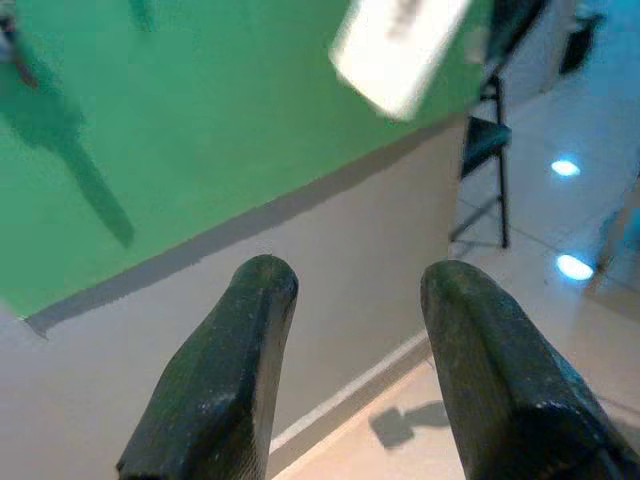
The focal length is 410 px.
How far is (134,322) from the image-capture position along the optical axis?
0.41 meters

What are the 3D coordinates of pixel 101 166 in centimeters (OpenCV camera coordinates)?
(-17.4, -5.7, 31.2)

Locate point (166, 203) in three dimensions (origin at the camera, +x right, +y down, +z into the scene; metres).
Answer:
(-0.141, -0.032, 0.358)

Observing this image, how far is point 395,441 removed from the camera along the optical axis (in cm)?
83.0

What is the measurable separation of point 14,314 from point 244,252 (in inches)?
8.30

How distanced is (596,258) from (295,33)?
103.8 centimetres

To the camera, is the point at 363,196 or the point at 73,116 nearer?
the point at 73,116

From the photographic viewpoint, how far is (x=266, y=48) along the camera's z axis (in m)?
0.34

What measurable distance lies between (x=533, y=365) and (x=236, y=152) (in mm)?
348

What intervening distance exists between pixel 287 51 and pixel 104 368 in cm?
36.2

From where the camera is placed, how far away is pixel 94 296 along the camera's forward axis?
0.36m

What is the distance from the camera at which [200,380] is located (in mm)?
59

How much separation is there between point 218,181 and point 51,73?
15.0 centimetres

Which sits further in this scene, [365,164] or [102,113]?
[365,164]

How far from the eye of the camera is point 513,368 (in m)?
0.06

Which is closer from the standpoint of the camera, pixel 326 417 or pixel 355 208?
pixel 355 208

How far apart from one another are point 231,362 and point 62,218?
318mm

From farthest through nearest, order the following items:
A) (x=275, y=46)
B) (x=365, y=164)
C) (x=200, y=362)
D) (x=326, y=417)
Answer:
(x=326, y=417), (x=365, y=164), (x=275, y=46), (x=200, y=362)

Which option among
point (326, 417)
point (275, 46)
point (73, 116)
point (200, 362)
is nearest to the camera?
point (200, 362)

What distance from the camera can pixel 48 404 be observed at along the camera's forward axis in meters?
0.40

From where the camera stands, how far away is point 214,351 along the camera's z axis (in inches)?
2.51

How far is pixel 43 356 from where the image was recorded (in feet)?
1.21

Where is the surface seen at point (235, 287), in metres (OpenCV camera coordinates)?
(-0.018, 0.010, 0.082)
